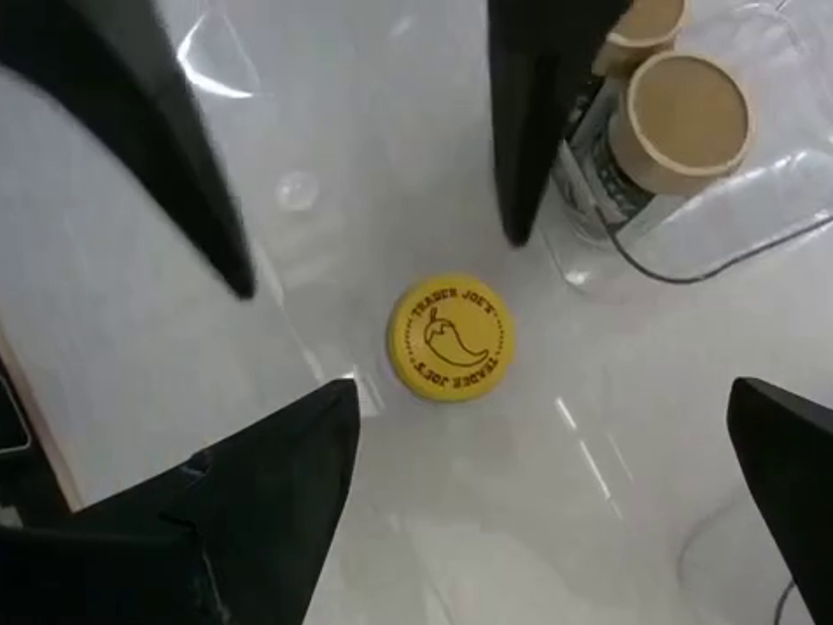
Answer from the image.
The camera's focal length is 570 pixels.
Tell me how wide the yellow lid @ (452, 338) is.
Roughly 0.048 m.
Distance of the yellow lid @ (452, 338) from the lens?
0.215 m, roughly.
